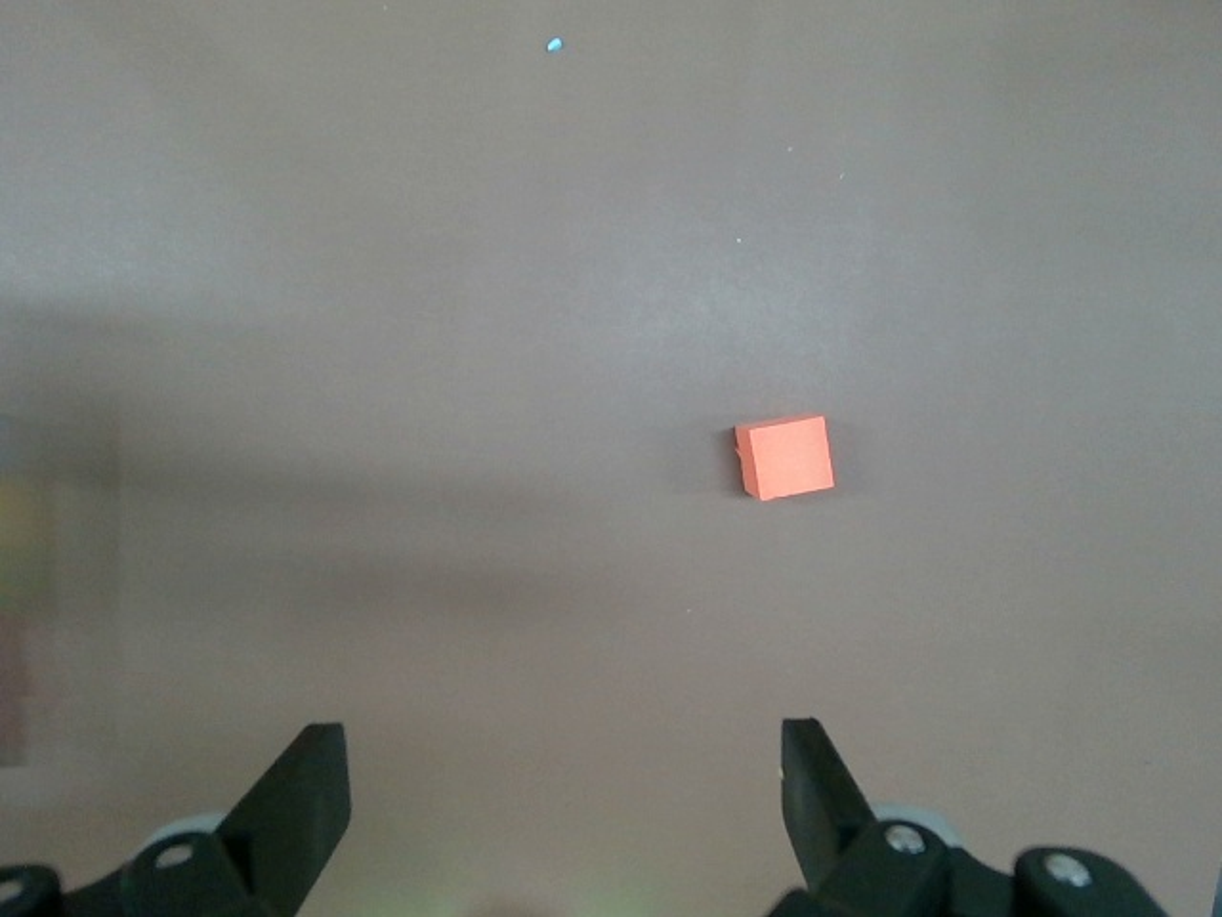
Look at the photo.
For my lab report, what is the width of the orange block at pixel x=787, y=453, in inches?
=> It measures about 2.8 in.
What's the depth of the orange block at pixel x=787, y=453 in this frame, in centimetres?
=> About 59.4 cm.
